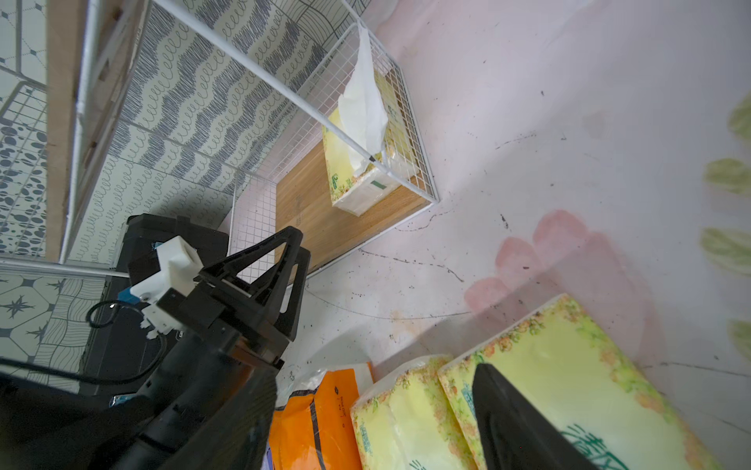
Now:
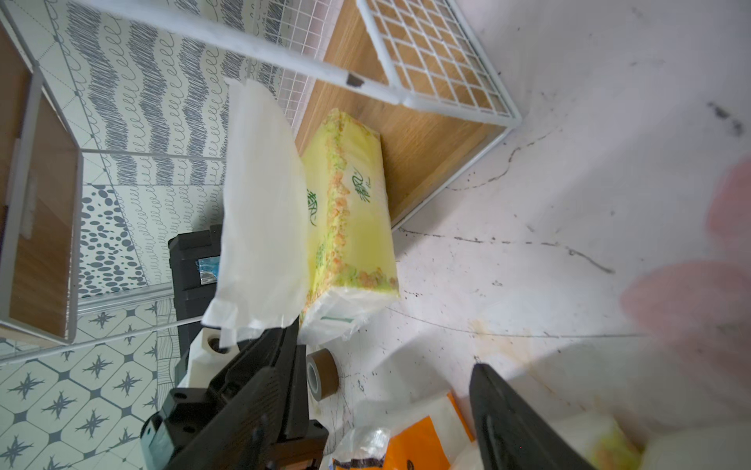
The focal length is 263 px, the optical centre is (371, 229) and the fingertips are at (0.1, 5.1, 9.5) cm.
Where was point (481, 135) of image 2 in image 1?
[419, 202]
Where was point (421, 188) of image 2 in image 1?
[380, 224]
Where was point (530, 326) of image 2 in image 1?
[424, 312]
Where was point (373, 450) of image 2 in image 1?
[310, 384]
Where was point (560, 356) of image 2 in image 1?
[435, 328]
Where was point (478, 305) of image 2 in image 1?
[398, 301]
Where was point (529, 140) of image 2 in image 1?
[440, 212]
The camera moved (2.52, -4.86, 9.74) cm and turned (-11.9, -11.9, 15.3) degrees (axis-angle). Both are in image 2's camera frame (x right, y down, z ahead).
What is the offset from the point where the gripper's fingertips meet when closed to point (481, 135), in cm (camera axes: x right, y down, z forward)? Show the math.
Match in image 1: (419, 202)
Lens distortion: small
Corrected for the turn = (419, 202) rotated by (11.9, 11.9, -15.3) degrees = (464, 121)
Parallax in x = 464 - 481 = -17 px
Pixels from centre = 464 - 371 = 93 px
Depth = (focal length * move right - pixels from centre * move ahead) / parallax = (263 * 2.52 - 93 * 9.74) / (-17) = (662.76 - 905.82) / (-17) = -243.06 / (-17) = 14.3 cm
Right of the camera: about 6.0 cm
Down from the camera: about -4.8 cm
Offset = (right, down, depth) - fingertips = (6.0, -4.8, 14.3) - (0.1, 5.1, 9.5) = (5.9, -9.9, 4.8) cm
Between the fingers? no
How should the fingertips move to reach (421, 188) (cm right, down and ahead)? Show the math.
Match in image 1: (380, 224)
Lens distortion: small, but non-square pixels can throw off triangulation
Depth by eye: about 17.8 cm
Right of the camera: about 3.4 cm
Down from the camera: about -2.6 cm
Offset = (right, down, depth) - fingertips = (3.4, -2.6, 17.8) - (0.1, 5.1, 9.5) = (3.3, -7.7, 8.3) cm
Between the fingers? no
